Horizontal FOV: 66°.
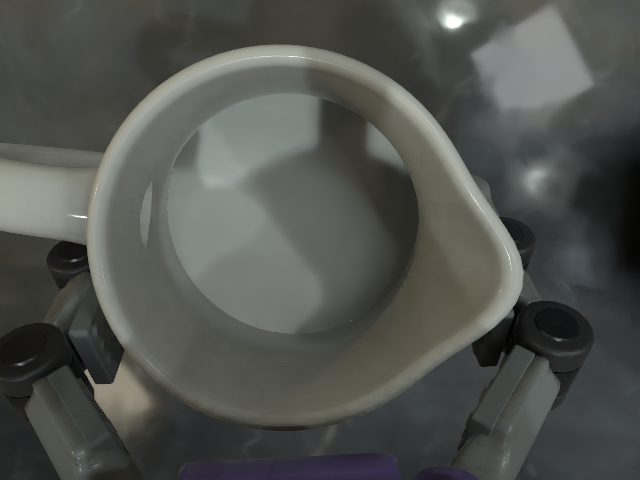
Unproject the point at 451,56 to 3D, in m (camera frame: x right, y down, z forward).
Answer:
(0.055, -0.077, 0.208)

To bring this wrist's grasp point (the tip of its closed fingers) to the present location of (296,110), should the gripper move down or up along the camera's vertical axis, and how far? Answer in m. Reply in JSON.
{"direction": "up", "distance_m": 0.025}

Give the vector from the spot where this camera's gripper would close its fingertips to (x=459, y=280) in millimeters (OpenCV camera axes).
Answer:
(32, 13, -41)

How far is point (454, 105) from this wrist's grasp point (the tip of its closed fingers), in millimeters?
115

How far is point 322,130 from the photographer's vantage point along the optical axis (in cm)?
12.1

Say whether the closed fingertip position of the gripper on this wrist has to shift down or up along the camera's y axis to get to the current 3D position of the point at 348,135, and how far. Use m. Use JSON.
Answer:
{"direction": "up", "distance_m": 0.019}

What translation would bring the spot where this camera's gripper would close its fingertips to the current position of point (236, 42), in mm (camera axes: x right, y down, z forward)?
(-29, -79, 83)

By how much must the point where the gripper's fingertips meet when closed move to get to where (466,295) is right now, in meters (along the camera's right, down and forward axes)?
(0.032, 0.016, -0.043)

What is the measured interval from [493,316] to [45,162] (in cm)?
10.9

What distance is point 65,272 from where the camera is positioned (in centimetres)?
10.3

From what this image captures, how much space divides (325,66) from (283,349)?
6.1cm

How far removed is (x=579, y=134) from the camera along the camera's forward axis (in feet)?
0.685

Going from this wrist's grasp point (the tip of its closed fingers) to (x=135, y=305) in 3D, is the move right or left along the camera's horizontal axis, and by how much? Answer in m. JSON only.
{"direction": "left", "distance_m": 0.025}

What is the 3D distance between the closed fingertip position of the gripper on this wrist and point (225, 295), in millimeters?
28

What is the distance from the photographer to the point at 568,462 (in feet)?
0.767

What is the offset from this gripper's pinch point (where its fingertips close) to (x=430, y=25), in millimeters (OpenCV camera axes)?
(52, -83, 76)

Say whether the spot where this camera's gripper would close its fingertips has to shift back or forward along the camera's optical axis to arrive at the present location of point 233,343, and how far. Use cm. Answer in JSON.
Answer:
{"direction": "back", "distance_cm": 2.8}

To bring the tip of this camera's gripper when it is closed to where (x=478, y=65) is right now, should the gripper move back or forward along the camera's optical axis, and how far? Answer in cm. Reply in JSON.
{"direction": "forward", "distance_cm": 7.7}

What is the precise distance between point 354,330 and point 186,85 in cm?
6.3

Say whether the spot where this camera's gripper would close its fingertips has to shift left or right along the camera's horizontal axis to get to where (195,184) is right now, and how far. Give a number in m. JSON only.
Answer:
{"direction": "left", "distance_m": 0.025}
